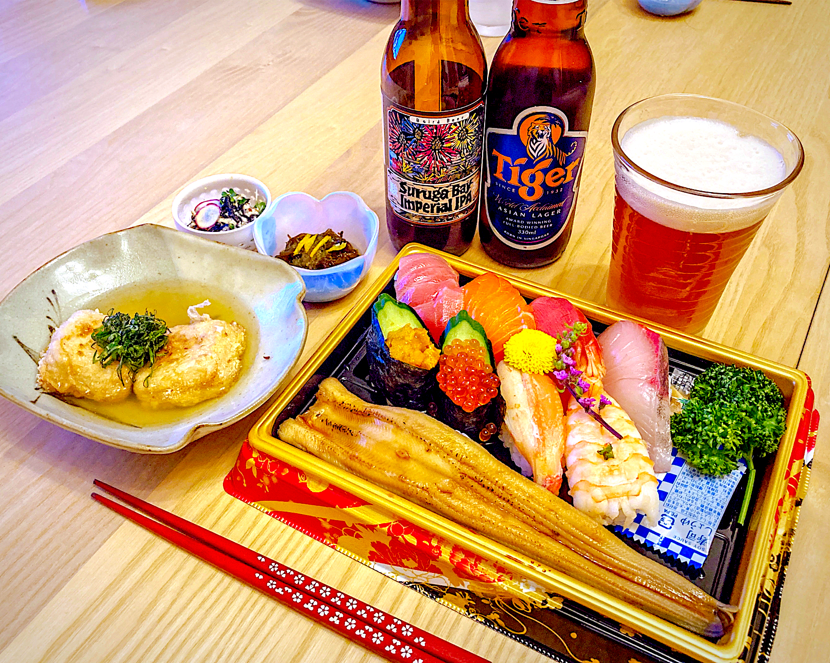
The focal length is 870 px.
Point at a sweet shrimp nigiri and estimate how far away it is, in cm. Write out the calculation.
Location: (608, 467)
Opposite edges: (572, 397), (648, 525)
Size in pixels = √((648 - 572)² + (525 - 397)²) = 149 px
Physical size ≈ 5.8 cm
Distance = focal length × physical size / size in pixels = 870 × 5.8 / 149 = 33.9 cm
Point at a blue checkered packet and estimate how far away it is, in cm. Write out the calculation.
Location: (687, 512)
Opposite edges: (657, 548), (742, 459)
Size in pixels = √((742 - 657)² + (548 - 459)²) = 123 px
Physical size ≈ 4.8 cm
Distance = focal length × physical size / size in pixels = 870 × 4.8 / 123 = 34.0 cm
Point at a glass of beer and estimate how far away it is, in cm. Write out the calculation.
Location: (690, 201)
Opposite edges: (646, 317), (729, 101)
Size in pixels = √((729 - 646)² + (317 - 101)²) = 231 px
Physical size ≈ 10.0 cm
Distance = focal length × physical size / size in pixels = 870 × 10.0 / 231 = 37.7 cm
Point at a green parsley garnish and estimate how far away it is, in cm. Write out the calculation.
Location: (730, 422)
Opposite edges: (738, 522), (746, 369)
Size in pixels = √((746 - 738)² + (522 - 369)²) = 153 px
Physical size ≈ 6.2 cm
Distance = focal length × physical size / size in pixels = 870 × 6.2 / 153 = 35.3 cm
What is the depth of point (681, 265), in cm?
37.6
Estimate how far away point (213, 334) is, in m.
0.39
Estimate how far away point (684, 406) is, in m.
0.36
